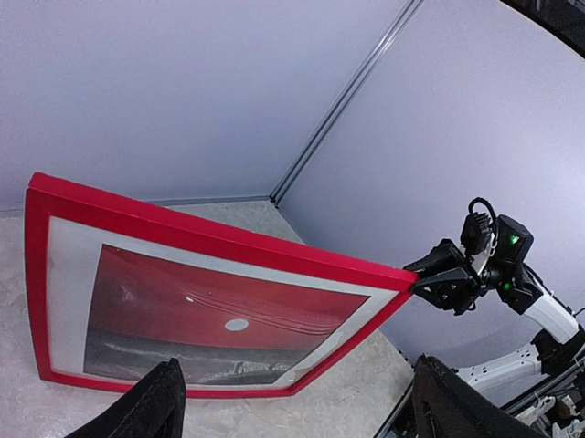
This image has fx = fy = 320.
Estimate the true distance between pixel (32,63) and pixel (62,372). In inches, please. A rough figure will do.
Roughly 18 inches.
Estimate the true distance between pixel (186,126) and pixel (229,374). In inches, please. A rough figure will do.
Roughly 20 inches.
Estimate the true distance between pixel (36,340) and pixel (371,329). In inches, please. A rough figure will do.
Roughly 17 inches.
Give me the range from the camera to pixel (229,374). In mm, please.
406 millimetres, roughly.
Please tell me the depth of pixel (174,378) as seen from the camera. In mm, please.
Close to 88 millimetres.
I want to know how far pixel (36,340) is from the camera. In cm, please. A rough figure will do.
It's about 25 centimetres away.
